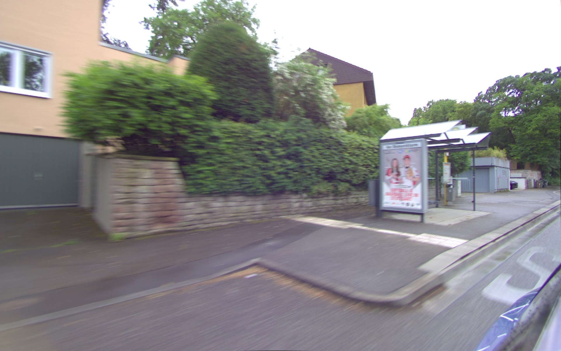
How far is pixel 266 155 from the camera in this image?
8.29 meters

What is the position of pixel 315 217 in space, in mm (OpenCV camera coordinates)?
(1177, 1319, 8751)

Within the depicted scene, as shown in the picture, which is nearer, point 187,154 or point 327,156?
point 187,154

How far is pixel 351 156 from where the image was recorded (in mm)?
10887

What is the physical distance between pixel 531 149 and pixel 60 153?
5424 centimetres

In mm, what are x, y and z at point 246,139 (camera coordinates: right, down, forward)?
(-829, -847, 7970)

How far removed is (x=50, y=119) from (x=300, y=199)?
331 inches

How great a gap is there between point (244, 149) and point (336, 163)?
3.69 metres

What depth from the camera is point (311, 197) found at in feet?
32.3

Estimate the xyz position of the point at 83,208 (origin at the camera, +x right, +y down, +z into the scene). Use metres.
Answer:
(-6.29, 1.14, 9.45)

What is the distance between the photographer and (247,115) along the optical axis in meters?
8.29

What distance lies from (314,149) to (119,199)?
19.2ft

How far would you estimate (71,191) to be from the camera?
9.67 meters

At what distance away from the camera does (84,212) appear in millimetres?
8811

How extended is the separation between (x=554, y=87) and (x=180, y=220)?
5427 cm

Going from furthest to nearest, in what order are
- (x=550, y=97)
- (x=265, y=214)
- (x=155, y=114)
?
(x=550, y=97) → (x=265, y=214) → (x=155, y=114)

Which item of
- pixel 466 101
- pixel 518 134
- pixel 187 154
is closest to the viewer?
pixel 187 154

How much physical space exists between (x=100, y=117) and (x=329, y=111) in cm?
728

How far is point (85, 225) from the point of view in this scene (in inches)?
289

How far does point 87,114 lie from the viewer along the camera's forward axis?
6351 mm

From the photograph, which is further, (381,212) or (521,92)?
(521,92)

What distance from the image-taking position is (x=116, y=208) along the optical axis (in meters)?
6.01
